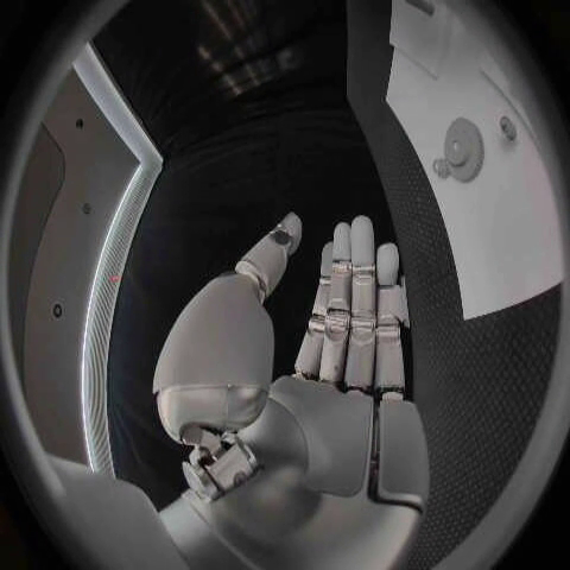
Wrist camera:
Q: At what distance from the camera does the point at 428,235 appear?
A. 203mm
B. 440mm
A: A. 203mm
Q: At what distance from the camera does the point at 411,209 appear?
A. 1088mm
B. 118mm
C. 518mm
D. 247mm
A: D. 247mm
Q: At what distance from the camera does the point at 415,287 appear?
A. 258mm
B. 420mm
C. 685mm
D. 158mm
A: A. 258mm
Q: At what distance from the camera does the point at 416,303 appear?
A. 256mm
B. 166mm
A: A. 256mm
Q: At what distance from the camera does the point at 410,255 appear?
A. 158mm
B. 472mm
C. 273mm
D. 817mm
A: C. 273mm
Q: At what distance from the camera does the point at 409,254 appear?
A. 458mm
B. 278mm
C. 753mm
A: B. 278mm
